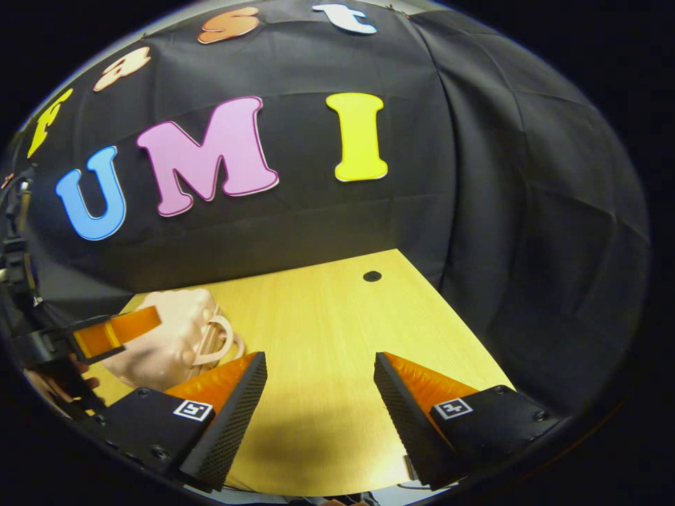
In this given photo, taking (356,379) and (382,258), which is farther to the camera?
(382,258)

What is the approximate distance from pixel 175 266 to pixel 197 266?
0.081 m

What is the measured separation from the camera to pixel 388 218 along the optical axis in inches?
27.54

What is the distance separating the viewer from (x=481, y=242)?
0.690m

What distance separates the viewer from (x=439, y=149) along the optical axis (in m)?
0.620

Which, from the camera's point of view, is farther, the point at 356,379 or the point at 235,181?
the point at 235,181

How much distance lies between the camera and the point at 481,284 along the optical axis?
0.725 meters

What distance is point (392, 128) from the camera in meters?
0.553

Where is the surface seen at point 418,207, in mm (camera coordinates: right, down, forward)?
(274, -172, 707)

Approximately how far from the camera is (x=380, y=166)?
0.602 metres

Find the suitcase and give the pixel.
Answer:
(172,344)

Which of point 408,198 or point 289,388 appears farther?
point 408,198

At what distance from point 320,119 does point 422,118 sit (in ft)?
1.088

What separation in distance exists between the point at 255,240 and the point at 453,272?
29.92 inches

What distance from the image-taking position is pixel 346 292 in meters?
0.597

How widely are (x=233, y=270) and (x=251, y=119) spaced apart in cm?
51.2

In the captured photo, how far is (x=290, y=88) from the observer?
42.4 centimetres

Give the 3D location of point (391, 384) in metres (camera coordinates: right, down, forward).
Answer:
(0.032, 0.081, 0.101)
